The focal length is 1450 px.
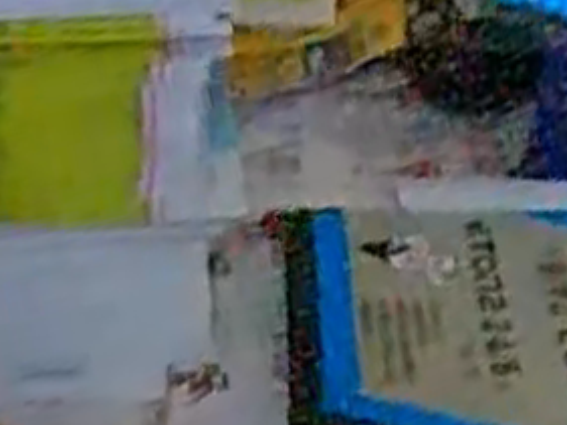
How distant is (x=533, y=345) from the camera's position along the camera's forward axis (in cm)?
57.2

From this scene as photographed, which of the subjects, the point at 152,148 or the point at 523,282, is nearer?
the point at 152,148

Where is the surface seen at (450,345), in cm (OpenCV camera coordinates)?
(6.6, 5.3, 57.1)

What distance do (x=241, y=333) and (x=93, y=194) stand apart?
3.81 inches

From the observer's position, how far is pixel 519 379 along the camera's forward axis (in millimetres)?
557

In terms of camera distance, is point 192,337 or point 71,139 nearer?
point 71,139

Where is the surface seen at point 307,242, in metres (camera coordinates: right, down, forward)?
(0.011, 0.014, 0.662)

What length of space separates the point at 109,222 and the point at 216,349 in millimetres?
77

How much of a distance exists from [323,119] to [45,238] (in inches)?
9.70

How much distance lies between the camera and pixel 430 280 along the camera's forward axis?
598 millimetres

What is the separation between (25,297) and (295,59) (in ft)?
0.968

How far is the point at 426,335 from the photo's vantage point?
57.4cm

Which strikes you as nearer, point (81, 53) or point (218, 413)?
point (81, 53)

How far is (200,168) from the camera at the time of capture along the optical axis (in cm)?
55.5

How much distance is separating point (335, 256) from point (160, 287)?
0.303 ft

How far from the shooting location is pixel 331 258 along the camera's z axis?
638 mm

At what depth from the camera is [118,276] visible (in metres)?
0.576

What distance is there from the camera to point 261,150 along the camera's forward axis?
75.5cm

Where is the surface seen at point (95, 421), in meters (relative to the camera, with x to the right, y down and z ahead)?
(-0.078, 0.087, 0.606)

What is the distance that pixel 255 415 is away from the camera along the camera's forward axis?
1.922 feet

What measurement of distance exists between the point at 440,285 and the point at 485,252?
0.032 metres
